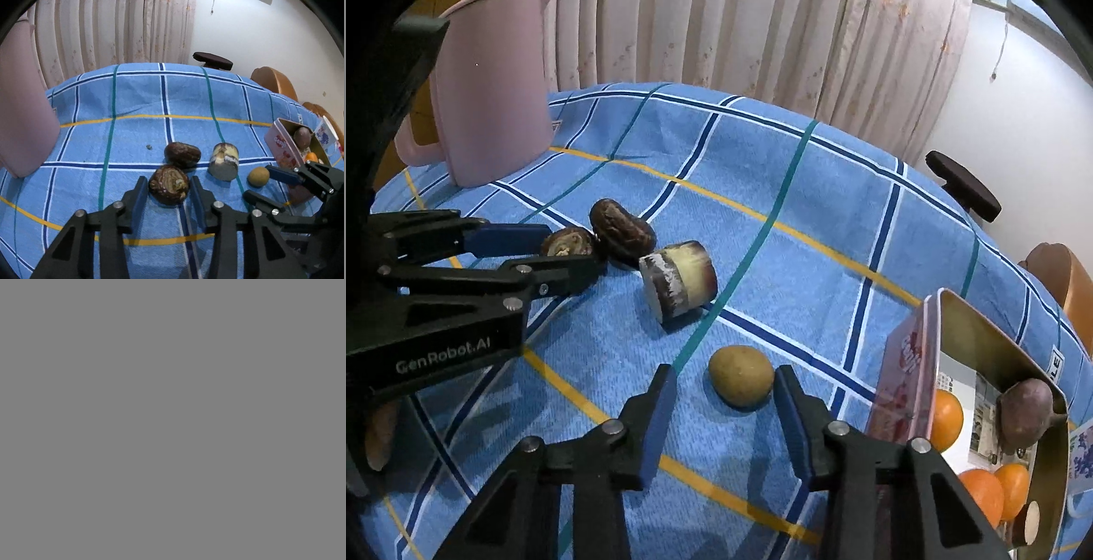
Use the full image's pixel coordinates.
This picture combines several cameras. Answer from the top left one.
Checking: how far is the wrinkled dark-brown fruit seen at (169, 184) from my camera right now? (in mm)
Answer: 110 millimetres
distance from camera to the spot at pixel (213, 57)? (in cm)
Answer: 151.3 centimetres
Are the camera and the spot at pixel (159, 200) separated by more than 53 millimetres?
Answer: yes
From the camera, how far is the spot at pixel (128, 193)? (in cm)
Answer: 9.2 centimetres
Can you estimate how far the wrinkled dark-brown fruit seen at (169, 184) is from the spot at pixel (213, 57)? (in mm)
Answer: 2051 millimetres
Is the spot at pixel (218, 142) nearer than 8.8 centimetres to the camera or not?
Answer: no
